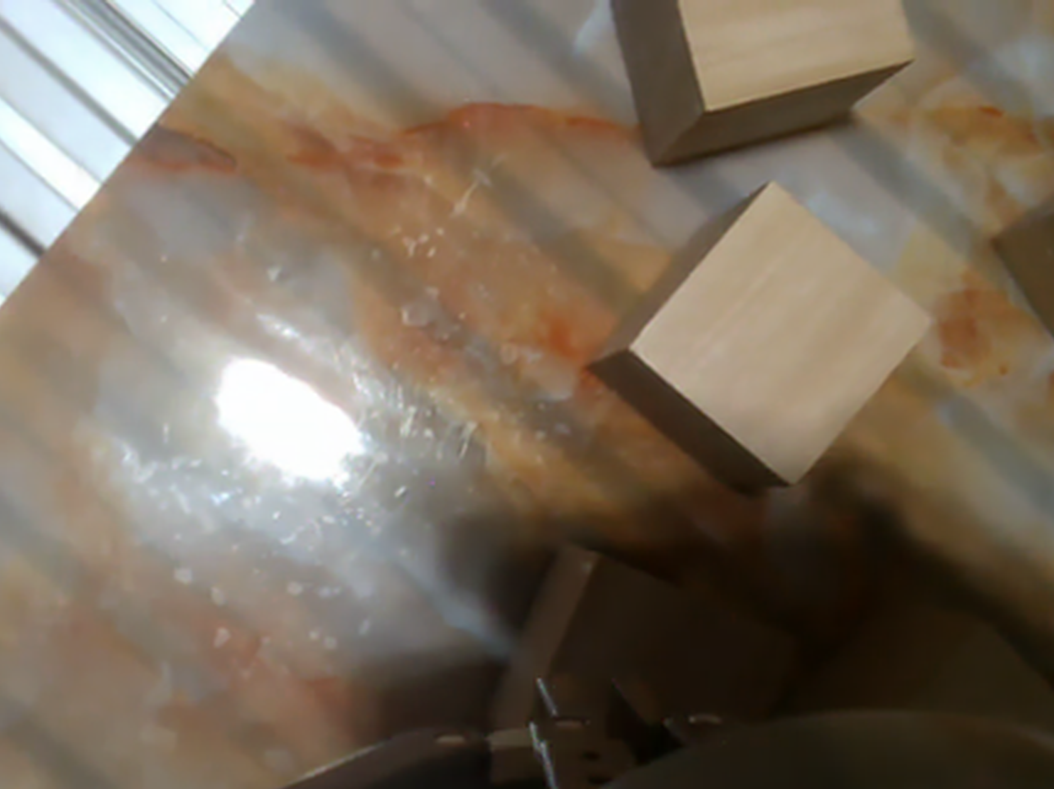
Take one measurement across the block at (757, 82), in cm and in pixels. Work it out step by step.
Physical size ≈ 7.3 cm
Endpoints: (632, 82), (883, 82)
Size in pixels = 883 − 632 = 251 px
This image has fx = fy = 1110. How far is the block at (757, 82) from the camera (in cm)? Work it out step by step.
Depth = focal length × physical size ÷ size in pixels = 1110 × 7.3 ÷ 251 = 32.3 cm
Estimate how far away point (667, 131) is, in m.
0.337
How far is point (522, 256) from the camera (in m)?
0.358
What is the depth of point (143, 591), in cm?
35.0
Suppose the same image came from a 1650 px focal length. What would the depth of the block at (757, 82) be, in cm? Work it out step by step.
Depth = focal length × physical size ÷ size in pixels = 1650 × 7.3 ÷ 251 = 48.0 cm
